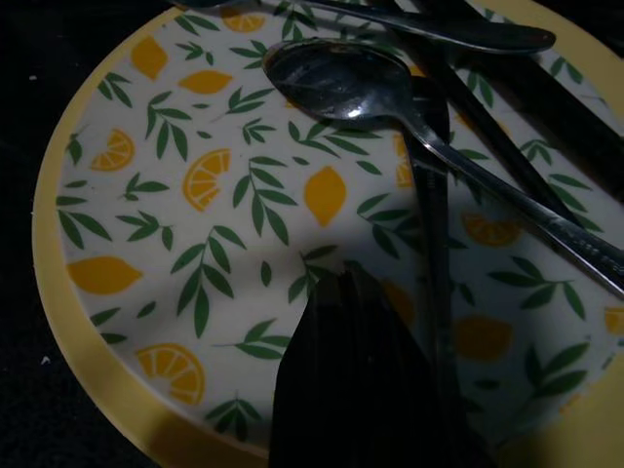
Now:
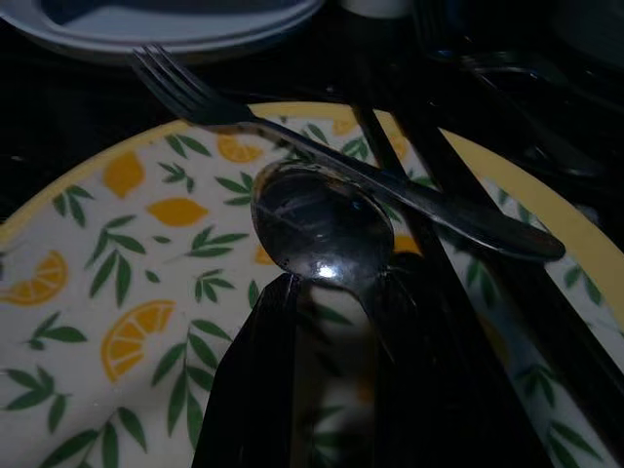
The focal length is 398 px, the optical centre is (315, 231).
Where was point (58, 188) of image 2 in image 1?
[99, 77]
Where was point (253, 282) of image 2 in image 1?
[290, 122]
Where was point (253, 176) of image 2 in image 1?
[264, 41]
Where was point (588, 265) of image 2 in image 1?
[568, 55]
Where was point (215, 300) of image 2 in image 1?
[264, 141]
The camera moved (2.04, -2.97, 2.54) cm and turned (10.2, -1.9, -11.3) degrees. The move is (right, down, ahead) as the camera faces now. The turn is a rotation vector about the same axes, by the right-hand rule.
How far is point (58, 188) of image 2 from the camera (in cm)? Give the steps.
Match in image 1: (99, 77)
Lens distortion: small
Corrected for the turn = (99, 77) rotated by (-10.2, 1.9, 11.3) degrees = (152, 121)
Shift in x = 152 − 58 = 94 px
Pixels from centre = 152 − 315 = -163 px
Depth = (focal length × move right − pixels from centre × move ahead) ÷ shift = (398 × 2.04 − (-163) × 2.54) ÷ 94 = (811.92 − (-414.02)) ÷ 94 = 1225.94 ÷ 94 = 13.0 cm
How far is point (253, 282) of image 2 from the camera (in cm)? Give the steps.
Match in image 1: (290, 122)
Lens distortion: small
Corrected for the turn = (290, 122) rotated by (-10.2, 1.9, 11.3) degrees = (318, 194)
Shift in y = 194 − 282 = -88 px
Pixels from centre = 194 − 231 = -37 px
Depth = (focal length × move down − pixels from centre × move ahead) ÷ shift = (398 × (-2.97) − (-37) × 2.54) ÷ (-88) = (-1182.06 − (-93.98)) ÷ (-88) = -1088.08 ÷ (-88) = 12.4 cm
